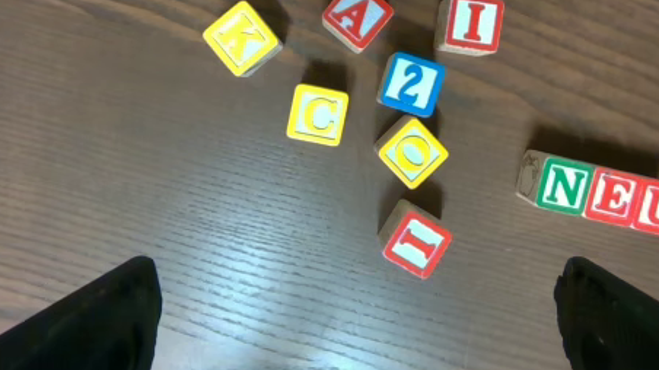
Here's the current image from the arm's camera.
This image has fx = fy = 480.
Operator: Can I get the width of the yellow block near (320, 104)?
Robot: roughly 29 mm
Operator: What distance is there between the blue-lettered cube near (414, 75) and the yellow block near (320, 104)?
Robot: Looks like 54 mm.
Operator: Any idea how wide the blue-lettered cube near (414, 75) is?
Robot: Just about 31 mm.
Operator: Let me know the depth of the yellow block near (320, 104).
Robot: Roughly 258 mm from the viewpoint.
